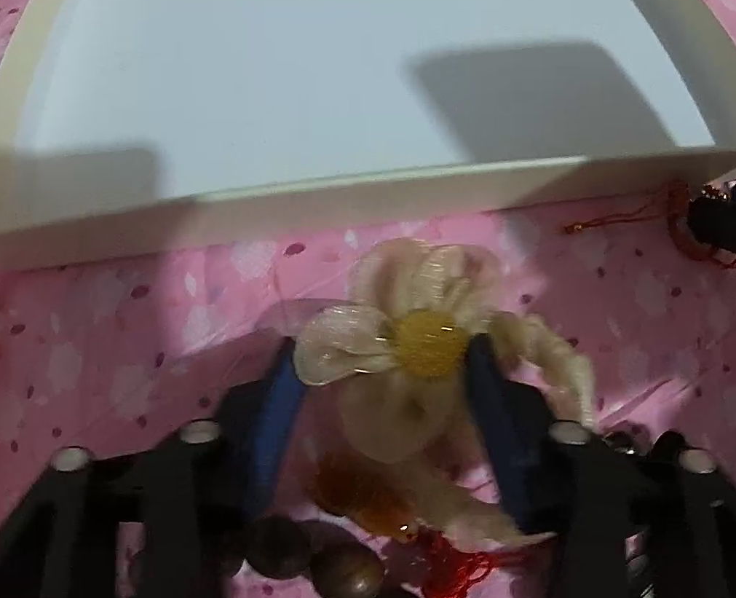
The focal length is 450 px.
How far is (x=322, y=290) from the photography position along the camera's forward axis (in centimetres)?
13.3

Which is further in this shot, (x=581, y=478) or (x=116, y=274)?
(x=116, y=274)

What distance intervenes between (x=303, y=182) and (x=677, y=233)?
143 millimetres

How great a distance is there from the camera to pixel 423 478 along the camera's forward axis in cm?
11.4

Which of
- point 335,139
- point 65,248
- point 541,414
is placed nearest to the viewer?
point 541,414

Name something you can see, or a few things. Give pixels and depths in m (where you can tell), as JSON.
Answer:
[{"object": "red tassel", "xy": [456, 575], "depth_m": 0.103}, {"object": "white tray", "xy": [310, 211], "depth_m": 0.121}, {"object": "dark wooden bead bracelet", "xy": [354, 575]}]

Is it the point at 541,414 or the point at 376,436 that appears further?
the point at 376,436

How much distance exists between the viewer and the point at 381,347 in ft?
0.394

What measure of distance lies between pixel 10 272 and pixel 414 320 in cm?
14.0

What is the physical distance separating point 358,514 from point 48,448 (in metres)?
0.098

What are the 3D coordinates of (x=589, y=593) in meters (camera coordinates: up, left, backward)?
(-0.041, -0.028, -0.045)

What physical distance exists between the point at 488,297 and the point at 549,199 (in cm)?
4.2

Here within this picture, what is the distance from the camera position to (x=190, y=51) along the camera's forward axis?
5.98 inches

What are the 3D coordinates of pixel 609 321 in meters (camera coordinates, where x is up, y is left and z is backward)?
(-0.010, -0.080, -0.135)

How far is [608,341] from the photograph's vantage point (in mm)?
133

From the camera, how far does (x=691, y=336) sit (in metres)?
0.135

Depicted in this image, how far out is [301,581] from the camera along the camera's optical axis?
110 mm

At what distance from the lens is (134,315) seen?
0.127 m
